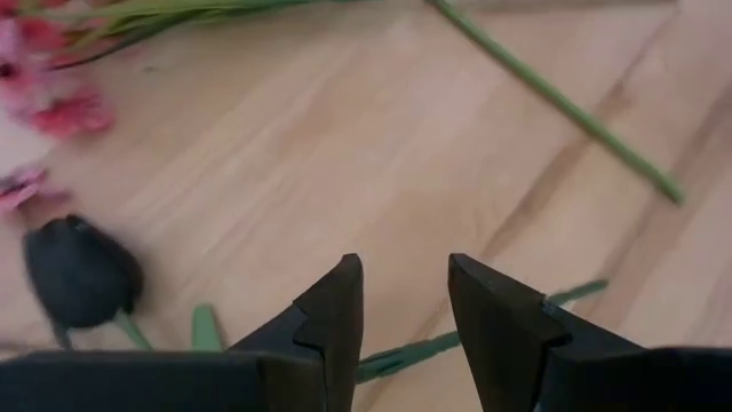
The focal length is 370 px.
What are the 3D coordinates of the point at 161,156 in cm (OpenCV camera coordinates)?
(-10.2, -2.6, 18.1)

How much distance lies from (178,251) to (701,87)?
0.991ft

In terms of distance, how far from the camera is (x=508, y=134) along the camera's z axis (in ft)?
0.652

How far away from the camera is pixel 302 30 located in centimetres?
20.7

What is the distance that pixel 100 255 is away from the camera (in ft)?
0.482

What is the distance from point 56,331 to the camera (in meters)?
0.154

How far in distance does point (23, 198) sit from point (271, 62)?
5.29 inches

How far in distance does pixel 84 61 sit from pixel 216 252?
0.409ft

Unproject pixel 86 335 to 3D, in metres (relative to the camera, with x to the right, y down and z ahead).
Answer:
(-0.121, 0.054, 0.157)

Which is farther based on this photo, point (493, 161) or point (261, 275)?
point (493, 161)

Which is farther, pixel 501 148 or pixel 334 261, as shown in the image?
pixel 501 148

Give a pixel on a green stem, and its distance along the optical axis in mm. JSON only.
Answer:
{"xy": [400, 355], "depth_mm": 165}

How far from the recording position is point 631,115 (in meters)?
0.208

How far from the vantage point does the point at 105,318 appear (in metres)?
0.144

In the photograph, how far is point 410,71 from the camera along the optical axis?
20.4 cm

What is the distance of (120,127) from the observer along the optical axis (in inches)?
7.22

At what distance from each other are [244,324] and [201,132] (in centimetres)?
9.7
